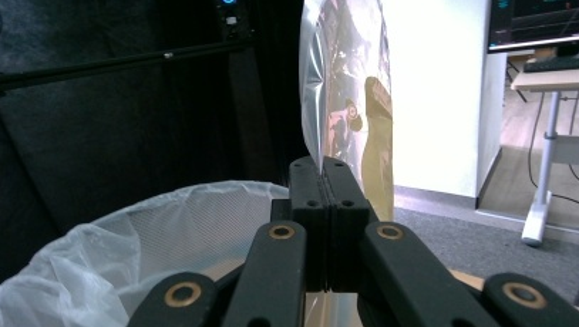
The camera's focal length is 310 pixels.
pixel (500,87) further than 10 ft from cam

No

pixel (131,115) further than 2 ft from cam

Yes

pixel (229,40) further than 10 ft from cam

No

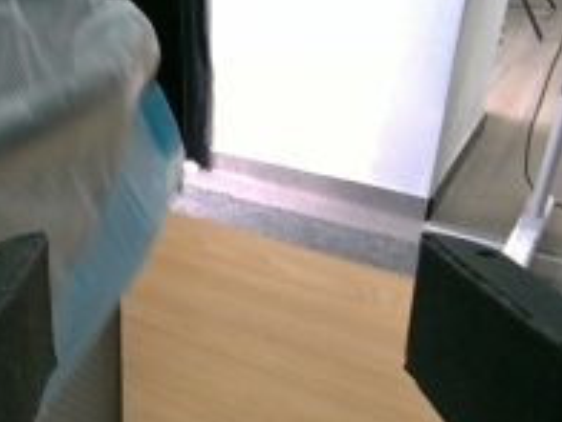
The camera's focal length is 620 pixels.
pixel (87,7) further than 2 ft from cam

No

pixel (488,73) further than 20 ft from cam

No

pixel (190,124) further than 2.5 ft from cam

Yes

